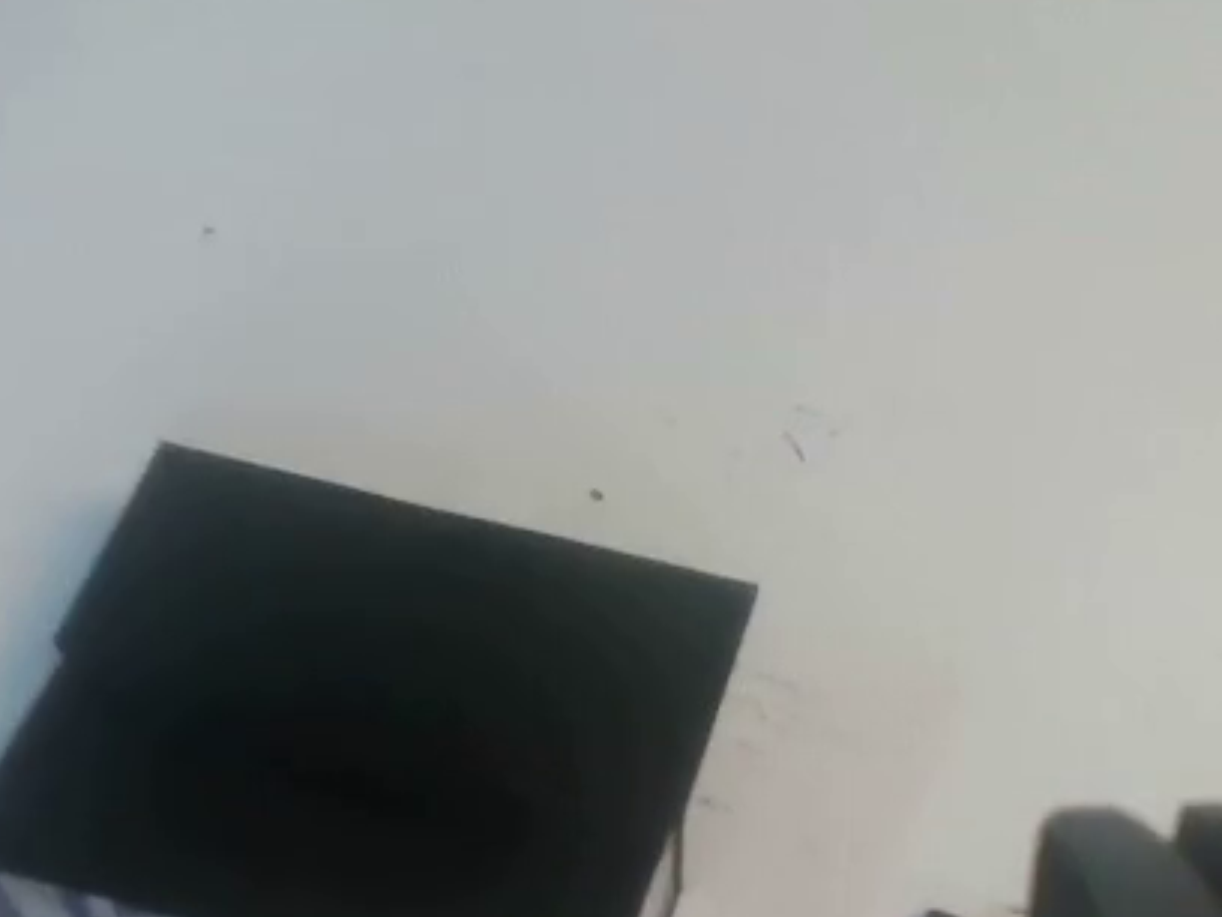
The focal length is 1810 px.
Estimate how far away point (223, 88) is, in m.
0.642
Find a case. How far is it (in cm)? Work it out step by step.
Location: (366, 744)
Endpoints: (54, 650), (681, 860)
Span in pixels = √((681 - 54)² + (860 - 650)²) = 661 px
Real span ≈ 16.6 cm
Distance from the camera = focal length · real span / span in pixels = 1810 · 16.6 / 661 = 45.5 cm
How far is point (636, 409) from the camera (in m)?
0.536
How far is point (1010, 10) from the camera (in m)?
0.628
